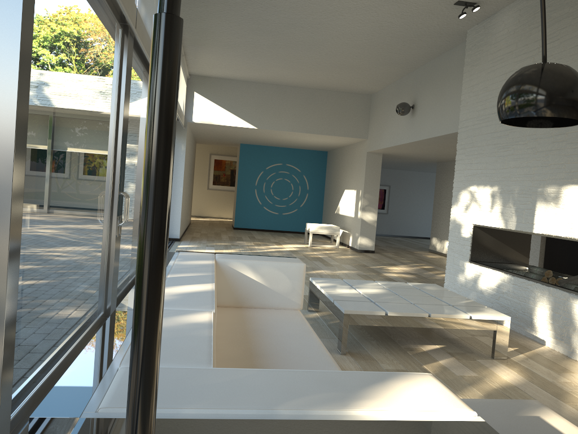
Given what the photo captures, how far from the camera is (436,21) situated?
5.47 meters

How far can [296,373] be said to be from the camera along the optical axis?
3.77 ft

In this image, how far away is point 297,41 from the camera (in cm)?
660

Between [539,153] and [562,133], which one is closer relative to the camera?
[562,133]

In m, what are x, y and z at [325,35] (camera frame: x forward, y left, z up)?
(6.25, -0.45, 2.19)

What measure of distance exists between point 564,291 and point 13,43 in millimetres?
3921

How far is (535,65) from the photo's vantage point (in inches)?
64.7

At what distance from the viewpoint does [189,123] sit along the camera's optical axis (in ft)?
30.7

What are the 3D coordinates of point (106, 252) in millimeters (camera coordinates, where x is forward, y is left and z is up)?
(3366, 1228, -284)

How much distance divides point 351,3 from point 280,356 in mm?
4144

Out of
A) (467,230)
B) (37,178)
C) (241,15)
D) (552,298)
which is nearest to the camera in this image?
(37,178)

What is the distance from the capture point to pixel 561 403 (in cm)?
282

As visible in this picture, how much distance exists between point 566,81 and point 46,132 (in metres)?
1.90

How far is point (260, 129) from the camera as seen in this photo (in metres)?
9.38

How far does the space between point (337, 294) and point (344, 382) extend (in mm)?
2777

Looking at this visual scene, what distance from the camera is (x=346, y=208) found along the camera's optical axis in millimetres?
10867

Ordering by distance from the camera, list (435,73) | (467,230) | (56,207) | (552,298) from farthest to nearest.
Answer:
(435,73)
(467,230)
(552,298)
(56,207)

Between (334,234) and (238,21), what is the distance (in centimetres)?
523

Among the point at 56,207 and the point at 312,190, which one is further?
the point at 312,190

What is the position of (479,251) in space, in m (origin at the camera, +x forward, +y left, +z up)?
(5.29, -2.01, -0.43)

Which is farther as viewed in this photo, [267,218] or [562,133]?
[267,218]

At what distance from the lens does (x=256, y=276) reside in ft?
9.59

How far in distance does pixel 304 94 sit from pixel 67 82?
7.50m
